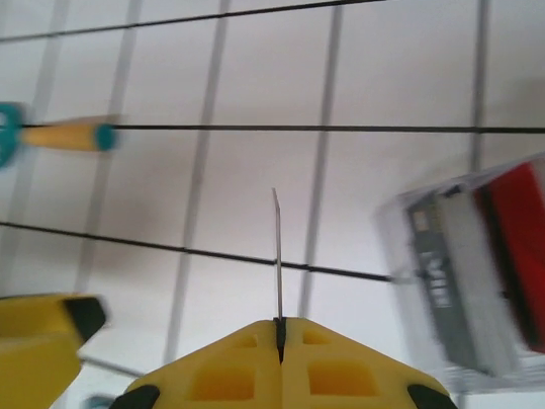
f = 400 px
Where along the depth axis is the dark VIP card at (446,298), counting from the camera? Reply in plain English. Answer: The z-distance from the camera to the dark VIP card at (446,298) is 20.6 cm.
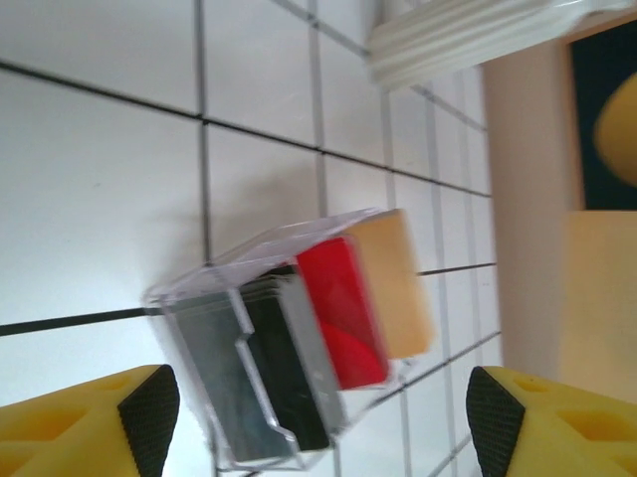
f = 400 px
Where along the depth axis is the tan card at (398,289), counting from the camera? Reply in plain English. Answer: The z-distance from the camera to the tan card at (398,289) is 22.3 cm.
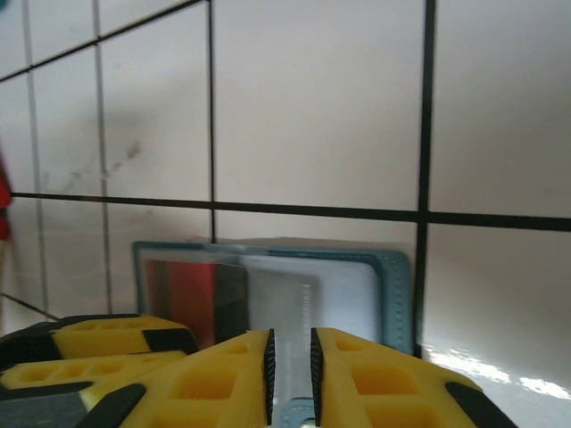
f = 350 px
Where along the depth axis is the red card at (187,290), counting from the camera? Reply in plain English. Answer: The z-distance from the camera to the red card at (187,290) is 17.7 cm.
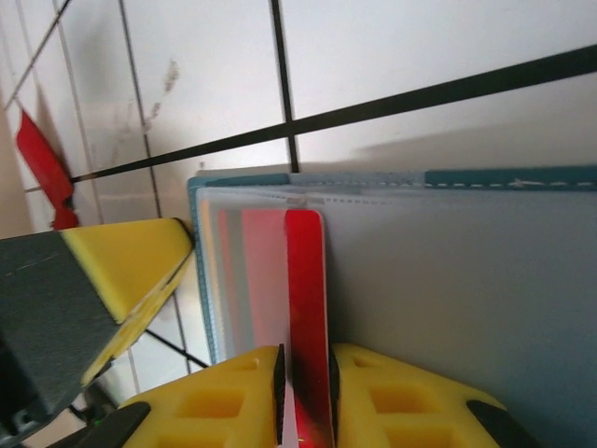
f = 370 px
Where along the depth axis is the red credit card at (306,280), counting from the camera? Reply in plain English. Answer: The z-distance from the camera to the red credit card at (306,280) is 8.8 cm.
